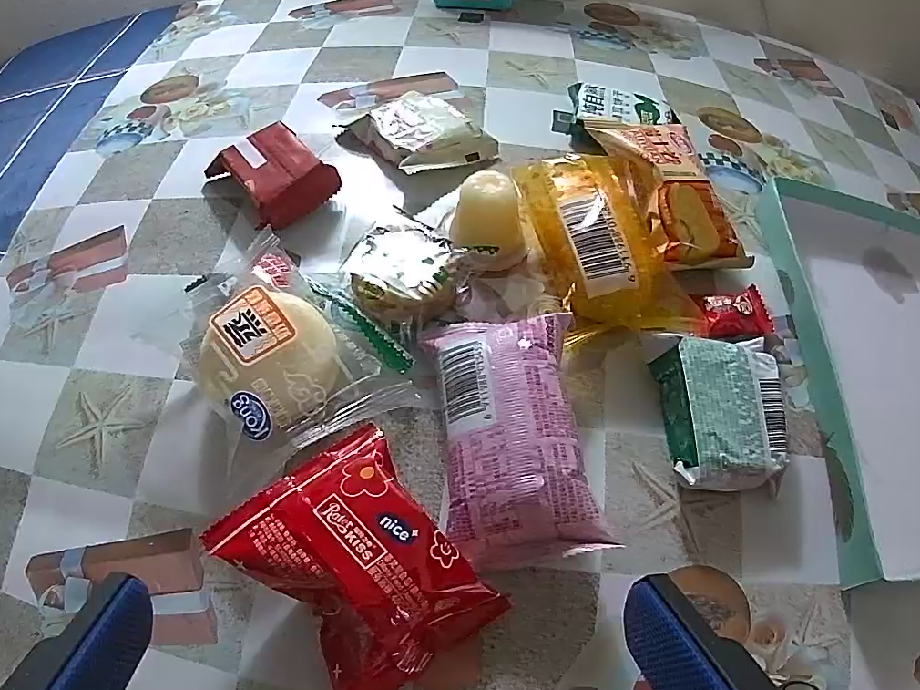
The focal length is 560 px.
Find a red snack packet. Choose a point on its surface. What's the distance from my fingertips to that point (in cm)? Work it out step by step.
Where the fingertips would meet: pixel (383, 563), depth: about 13.1 cm
Red snack packet: pixel (333, 533), depth: about 17.6 cm
Ahead = object depth - fingertip depth = 17.6 - 13.1 = 4.5 cm
Right of the fingertips: about -1.6 cm
Down from the fingertips: about 0.2 cm
Total distance = sqrt(ahead^2 + right^2 + down^2) = sqrt(4.5^2 + (-1.6)^2 + 0.2^2) = 4.8 cm
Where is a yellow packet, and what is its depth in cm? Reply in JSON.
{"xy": [602, 262], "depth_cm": 21.8}
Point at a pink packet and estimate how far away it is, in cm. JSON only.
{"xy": [521, 500], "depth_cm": 18.1}
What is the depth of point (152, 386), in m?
0.26
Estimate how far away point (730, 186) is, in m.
0.28
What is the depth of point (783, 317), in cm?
24.2
